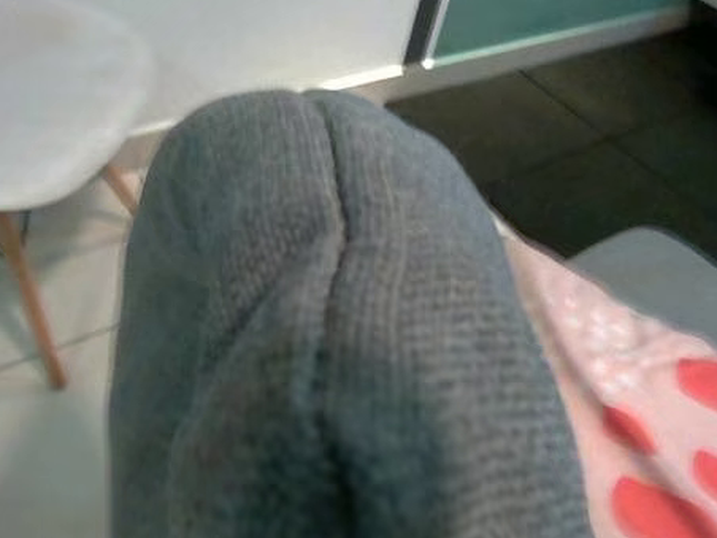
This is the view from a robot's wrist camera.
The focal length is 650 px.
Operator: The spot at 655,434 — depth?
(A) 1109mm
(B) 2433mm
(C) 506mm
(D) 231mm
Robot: (C) 506mm
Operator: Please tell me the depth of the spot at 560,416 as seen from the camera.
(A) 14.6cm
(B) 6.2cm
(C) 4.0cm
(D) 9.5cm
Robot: (D) 9.5cm
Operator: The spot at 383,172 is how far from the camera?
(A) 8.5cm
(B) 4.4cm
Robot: (A) 8.5cm
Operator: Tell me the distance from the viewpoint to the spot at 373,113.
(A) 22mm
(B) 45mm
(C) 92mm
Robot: (C) 92mm
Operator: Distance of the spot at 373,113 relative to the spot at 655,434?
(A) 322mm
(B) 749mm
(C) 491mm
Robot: (C) 491mm
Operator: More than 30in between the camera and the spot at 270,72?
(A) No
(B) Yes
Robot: (B) Yes
